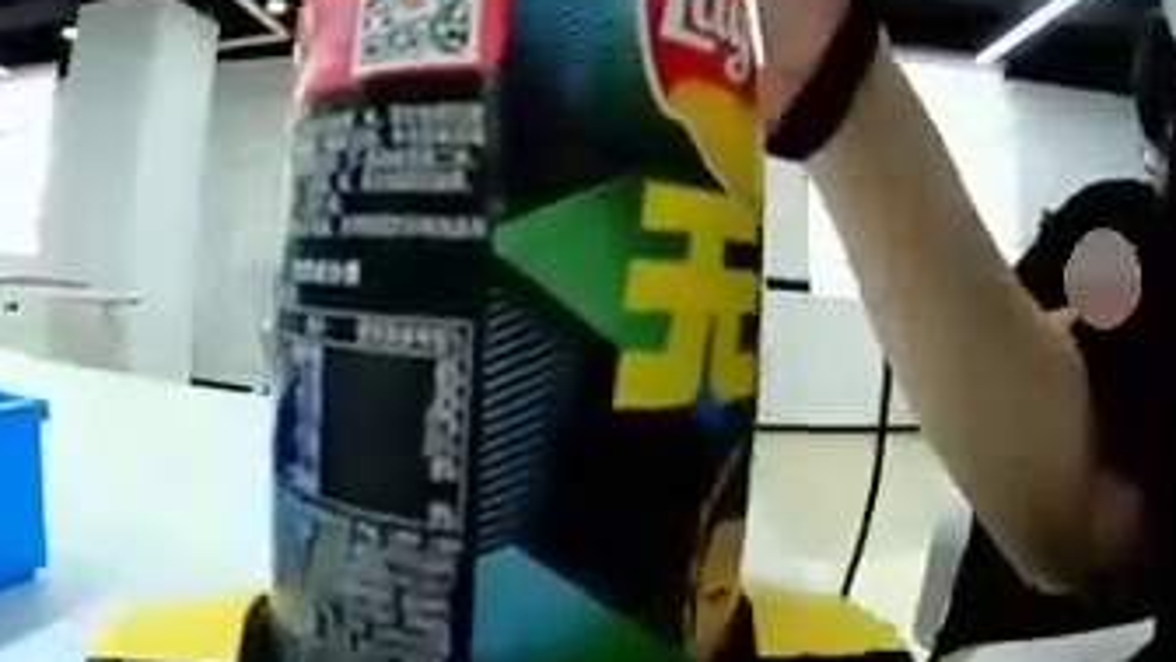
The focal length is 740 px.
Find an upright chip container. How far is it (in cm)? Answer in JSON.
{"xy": [502, 338], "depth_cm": 6.8}
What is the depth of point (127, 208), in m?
4.014
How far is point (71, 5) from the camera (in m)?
4.377
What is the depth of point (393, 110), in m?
0.071
